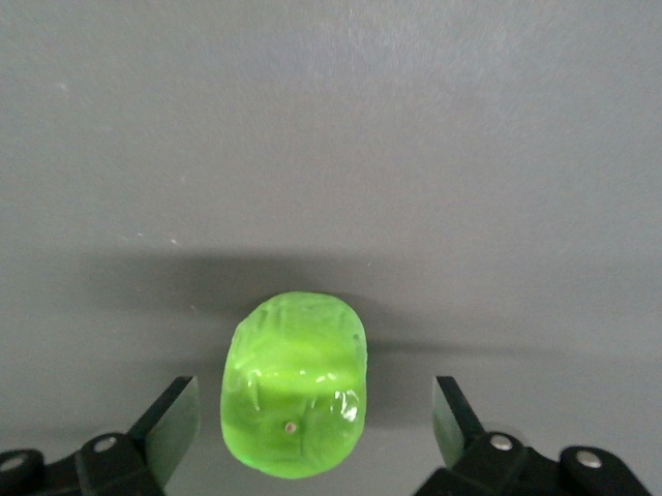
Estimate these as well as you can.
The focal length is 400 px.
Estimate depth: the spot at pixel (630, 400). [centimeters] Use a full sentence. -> The camera sees the spot at pixel (630, 400) at a depth of 23.3 centimeters.
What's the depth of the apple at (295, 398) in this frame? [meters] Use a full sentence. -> The camera is separated from the apple at (295, 398) by 0.141 meters.
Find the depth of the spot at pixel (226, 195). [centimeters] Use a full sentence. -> Along the camera's viewing axis, the spot at pixel (226, 195) is 20.0 centimeters out.
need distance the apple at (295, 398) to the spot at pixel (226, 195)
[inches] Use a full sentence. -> distance from the apple at (295, 398) to the spot at pixel (226, 195) is roughly 4.2 inches
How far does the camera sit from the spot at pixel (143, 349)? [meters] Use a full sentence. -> The spot at pixel (143, 349) sits 0.219 meters from the camera.
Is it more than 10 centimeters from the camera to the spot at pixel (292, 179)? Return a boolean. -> true
